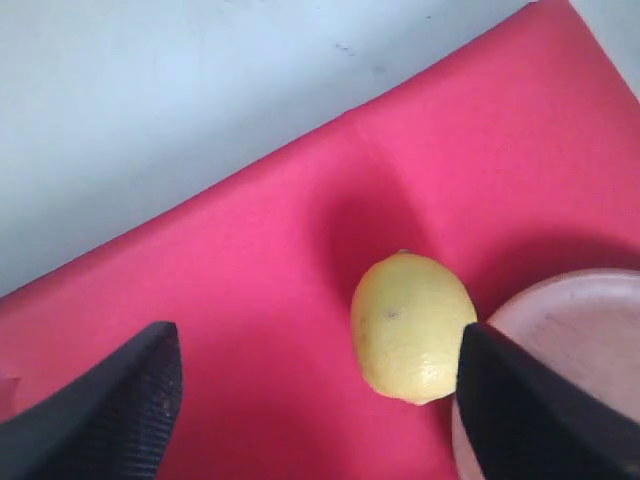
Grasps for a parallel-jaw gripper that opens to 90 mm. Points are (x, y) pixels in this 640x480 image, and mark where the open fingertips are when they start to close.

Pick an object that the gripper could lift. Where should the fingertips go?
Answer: [[358, 404], [446, 245]]

